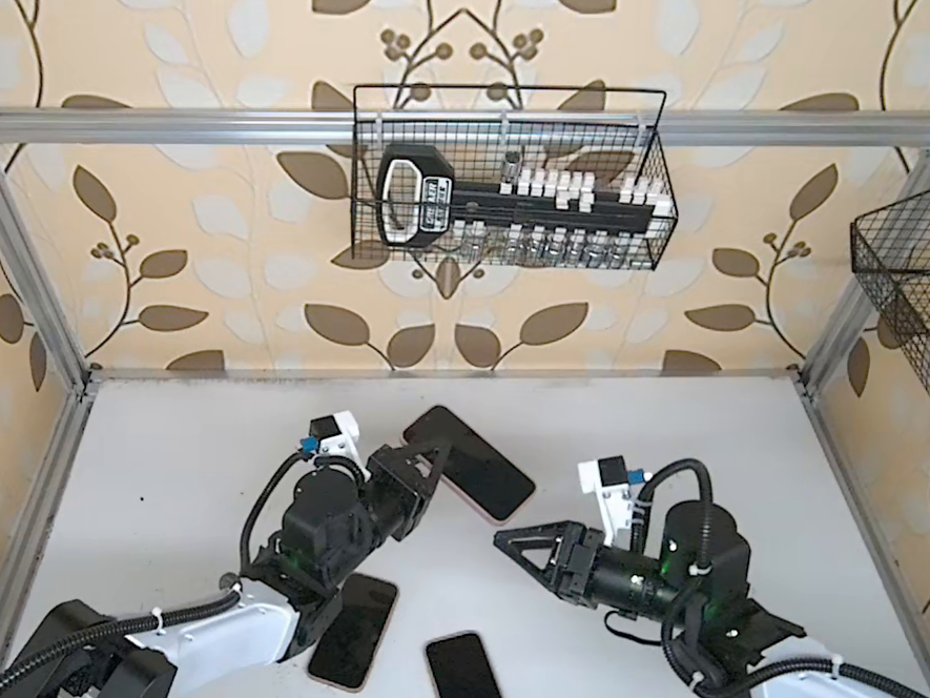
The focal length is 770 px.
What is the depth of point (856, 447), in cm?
117.7
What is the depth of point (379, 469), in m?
0.754
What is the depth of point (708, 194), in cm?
102.5
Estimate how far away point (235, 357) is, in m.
1.240
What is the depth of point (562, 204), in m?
0.830
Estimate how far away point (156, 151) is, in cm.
97.8
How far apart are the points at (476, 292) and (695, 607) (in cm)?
63.1
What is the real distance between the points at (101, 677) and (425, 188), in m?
0.590
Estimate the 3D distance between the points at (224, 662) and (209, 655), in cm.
2.9
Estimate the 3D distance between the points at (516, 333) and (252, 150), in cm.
47.7
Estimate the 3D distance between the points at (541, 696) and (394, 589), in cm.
21.9
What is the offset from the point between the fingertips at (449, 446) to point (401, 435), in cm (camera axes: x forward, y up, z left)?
-0.8, 1.1, 5.1
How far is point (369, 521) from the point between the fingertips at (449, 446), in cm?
14.2
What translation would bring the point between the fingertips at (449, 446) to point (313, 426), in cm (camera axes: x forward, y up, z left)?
-2.0, 2.1, 14.3
